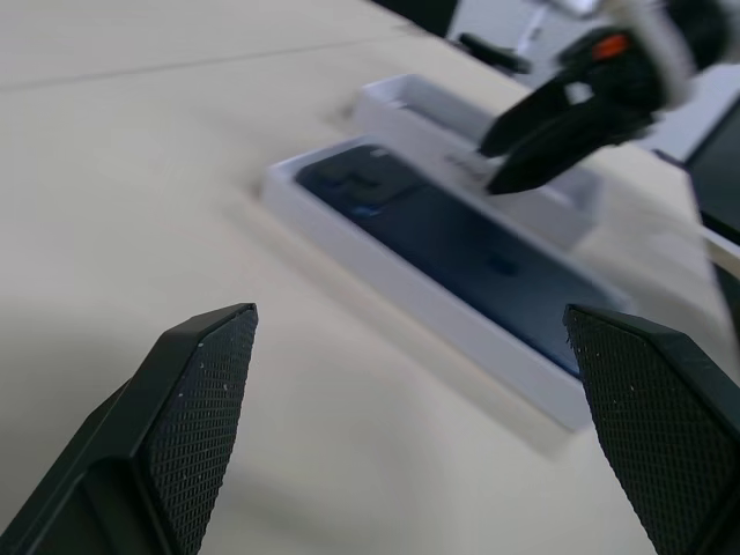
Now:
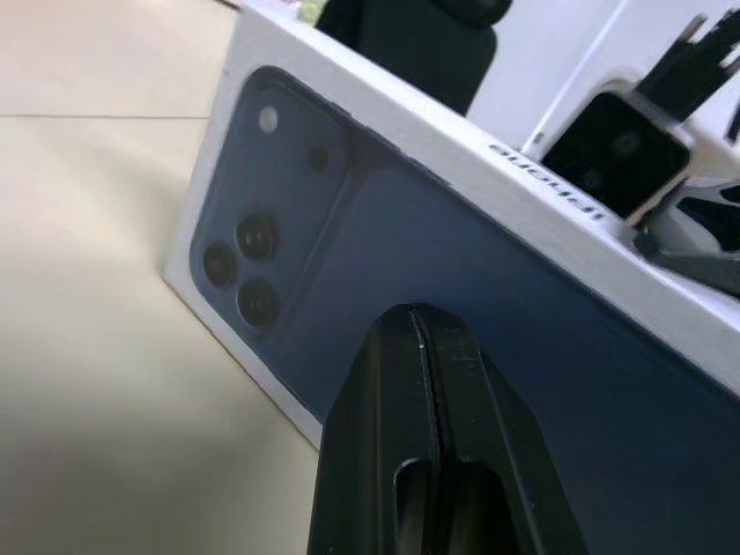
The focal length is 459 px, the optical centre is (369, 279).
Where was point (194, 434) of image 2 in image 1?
hidden
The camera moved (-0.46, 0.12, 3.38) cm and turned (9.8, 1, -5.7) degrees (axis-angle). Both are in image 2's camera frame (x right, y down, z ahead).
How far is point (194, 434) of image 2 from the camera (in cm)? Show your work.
In image 1: hidden, so can't triangulate
Estimated depth: about 11.7 cm
